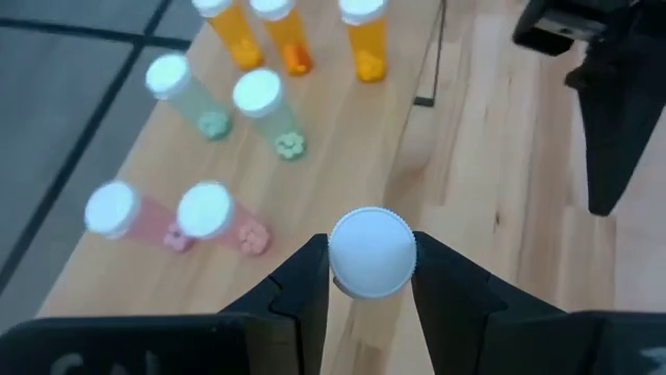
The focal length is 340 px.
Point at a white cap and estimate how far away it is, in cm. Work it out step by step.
Position in the image: (370, 239)
Endpoints: (372, 207), (372, 298)
Apparent size = 298 - 207 = 91 px
True size: about 2.5 cm
Depth = focal length * true size / apparent size = 340 * 2.5 / 91 = 9.3 cm
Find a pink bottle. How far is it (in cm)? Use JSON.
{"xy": [126, 215], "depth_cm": 16.2}
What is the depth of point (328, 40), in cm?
25.9
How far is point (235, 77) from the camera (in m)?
0.26
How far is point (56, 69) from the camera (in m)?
1.83
